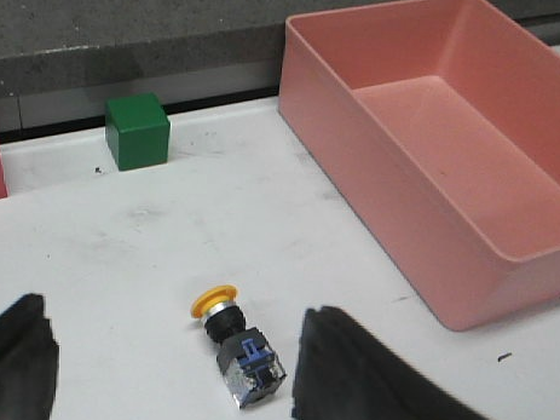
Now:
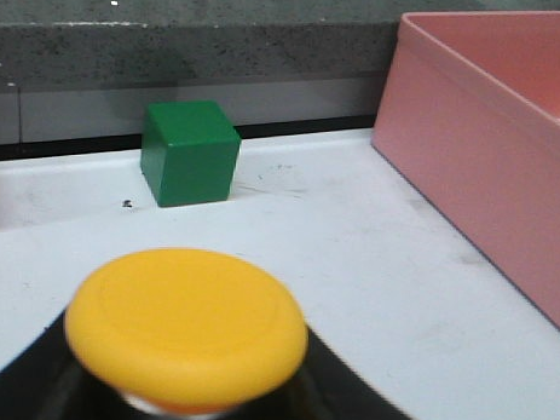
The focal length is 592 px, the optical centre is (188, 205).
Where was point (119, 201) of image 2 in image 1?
[92, 168]
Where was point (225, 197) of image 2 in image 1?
[165, 161]
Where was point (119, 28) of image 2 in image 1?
[80, 51]
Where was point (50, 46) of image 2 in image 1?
[35, 68]
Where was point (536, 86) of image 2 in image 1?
[405, 55]
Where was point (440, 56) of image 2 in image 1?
[307, 54]
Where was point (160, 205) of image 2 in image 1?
[120, 169]
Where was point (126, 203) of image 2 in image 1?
[97, 170]
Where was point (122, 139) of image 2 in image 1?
[94, 120]
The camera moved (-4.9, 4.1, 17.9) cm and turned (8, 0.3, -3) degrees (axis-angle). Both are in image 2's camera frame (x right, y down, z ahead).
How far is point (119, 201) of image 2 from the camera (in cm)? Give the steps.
Same point in image 1: (92, 168)
Lens distortion: small
With the camera's turn undone = (92, 168) rotated by (-8, -0.3, 3) degrees = (89, 246)
Parallax in y = 246 - 201 = 45 px
Pixels from centre = 246 - 205 = 41 px
Depth = (focal length * move down - pixels from centre * move ahead) / parallax = (592 * 4.1 - 41 * 17.9) / 45 = (2427.2 - 733.9) / 45 = 1693.3 / 45 = 37.6 cm
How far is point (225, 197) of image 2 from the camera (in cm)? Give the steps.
Same point in image 1: (165, 161)
Lens distortion: small
With the camera's turn undone = (165, 161) rotated by (-8, -0.3, 3) degrees = (162, 243)
Parallax in x = 162 - 225 = -63 px
Pixels from centre = 162 - 188 = -26 px
Depth = (focal length * move right - pixels from centre * move ahead) / parallax = (592 * (-4.9) - (-26) * 17.9) / (-63) = (-2900.8 - (-465.4)) / (-63) = -2435.4 / (-63) = 38.7 cm
